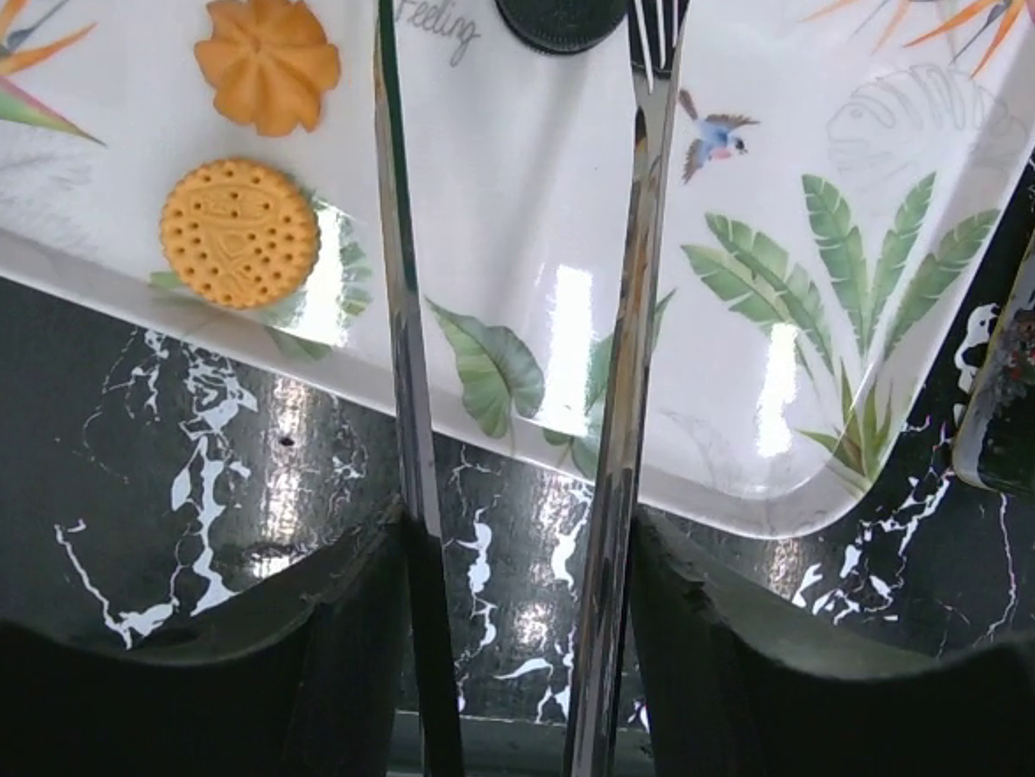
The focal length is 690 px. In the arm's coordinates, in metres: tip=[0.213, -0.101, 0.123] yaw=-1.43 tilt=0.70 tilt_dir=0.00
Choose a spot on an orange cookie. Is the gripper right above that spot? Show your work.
Orange cookie: at (240, 240)
Where the gripper would land: (494, 430)
Gap right in the image ≈ -0.083 m
Gap up in the image ≈ 0.063 m
Image right, in the arm's axes = (cos(yaw), sin(yaw)) = (cos(-1.43), sin(-1.43)) = (0.140, -0.990)
Image up, in the arm's axes = (-sin(yaw), cos(yaw)) = (0.990, 0.140)
Move = gap right × image right + gap up × image up = -0.083 × (0.140, -0.990) + 0.063 × (0.990, 0.140) = (0.051, 0.091) m
Goal = tip + move = (0.213, -0.101) + (0.051, 0.091) = (0.264, -0.010) m
Distance to move = √(0.051² + 0.091²) = 0.104 m
Lined up (within 0.02 m)? 0.104 ≥ 0.02, so no
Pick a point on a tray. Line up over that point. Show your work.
Tray: at (780, 407)
Where the gripper would land: (494, 430)
Gap right in the image ≈ 0.113 m
Gap up in the image ≈ 0.006 m
Image right, in the arm's axes = (cos(yaw), sin(yaw)) = (cos(-1.43), sin(-1.43)) = (0.140, -0.990)
Image up, in the arm's axes = (-sin(yaw), cos(yaw)) = (0.990, 0.140)
Move = gap right × image right + gap up × image up = 0.113 × (0.140, -0.990) + 0.006 × (0.990, 0.140) = (0.022, -0.111) m
Goal = tip + move = (0.213, -0.101) + (0.022, -0.111) = (0.235, -0.212) m
Distance to move = √(0.022² + (-0.111)²) = 0.113 m
Lined up before the move (within 0.02 m)? 0.113 ≥ 0.02, so no
